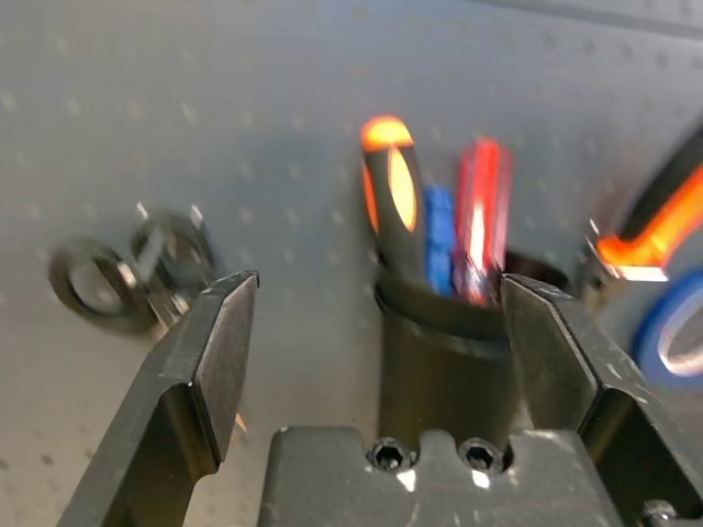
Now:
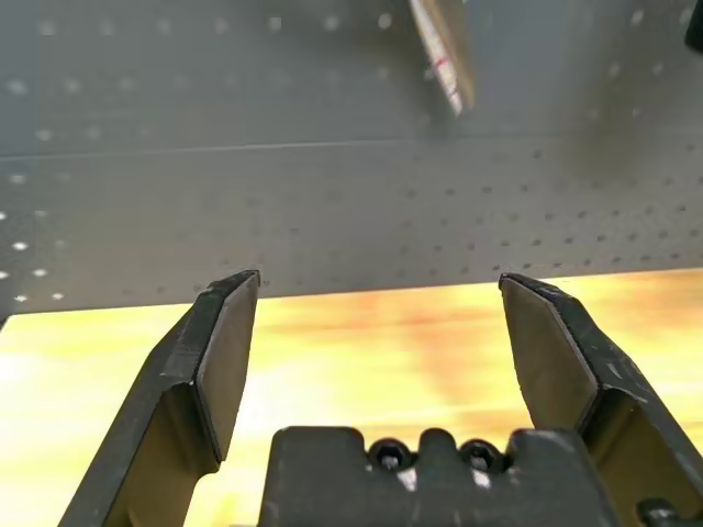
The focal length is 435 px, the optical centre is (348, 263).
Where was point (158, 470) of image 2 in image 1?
on the gripper
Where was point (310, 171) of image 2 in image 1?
hidden
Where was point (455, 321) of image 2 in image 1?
out of view
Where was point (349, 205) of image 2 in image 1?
hidden
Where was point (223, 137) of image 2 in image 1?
[73, 463]
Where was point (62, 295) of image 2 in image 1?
out of view
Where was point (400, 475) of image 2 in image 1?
on the gripper
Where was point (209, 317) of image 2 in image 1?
on the gripper
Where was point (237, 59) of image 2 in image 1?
[88, 419]
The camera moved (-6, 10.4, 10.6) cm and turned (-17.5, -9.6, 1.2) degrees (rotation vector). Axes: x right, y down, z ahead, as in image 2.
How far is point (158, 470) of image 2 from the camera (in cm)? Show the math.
In image 1: it moves with the camera, so can't triangulate
Depth by eye ≈ 7.3 cm
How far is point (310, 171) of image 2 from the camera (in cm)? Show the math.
In image 1: hidden, so can't triangulate
Depth by eye ≈ 24.1 cm
